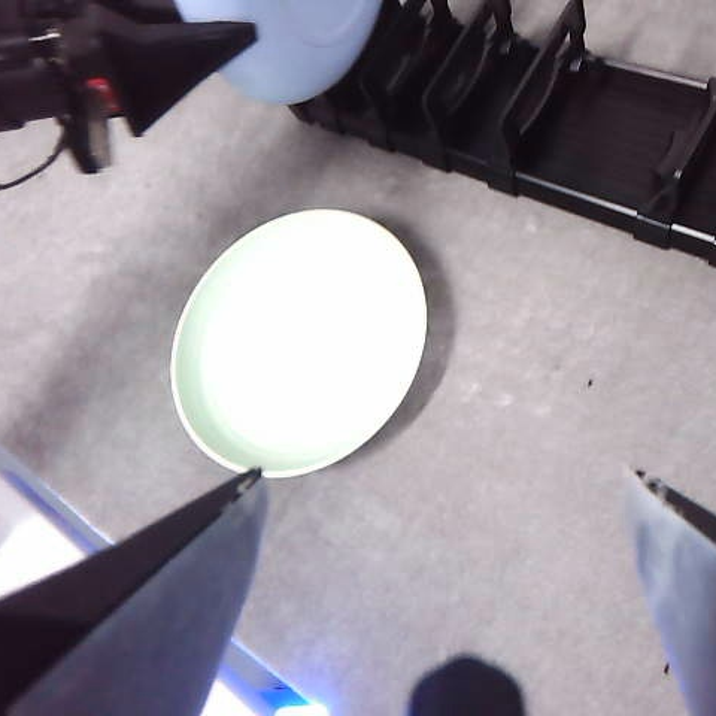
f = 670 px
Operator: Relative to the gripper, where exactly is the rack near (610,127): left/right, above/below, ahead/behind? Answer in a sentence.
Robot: Shift 10.7 centimetres to the right, 5.1 centimetres up and 37.9 centimetres forward.
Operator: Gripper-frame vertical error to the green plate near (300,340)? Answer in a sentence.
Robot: The up/down offset of the green plate near (300,340) from the tool axis, in the gripper's own frame, is 9.8 centimetres down.
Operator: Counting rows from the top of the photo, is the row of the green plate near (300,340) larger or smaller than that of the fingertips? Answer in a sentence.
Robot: The row number is smaller for the green plate near (300,340).
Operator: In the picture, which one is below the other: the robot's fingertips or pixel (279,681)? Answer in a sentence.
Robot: Pixel (279,681) appears below the robot's fingertips in the picture.
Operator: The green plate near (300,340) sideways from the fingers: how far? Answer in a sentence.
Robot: It comes to 11.6 centimetres to the left.
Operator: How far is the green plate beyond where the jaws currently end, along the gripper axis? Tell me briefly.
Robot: Roughly 35.5 centimetres ahead of the tips.
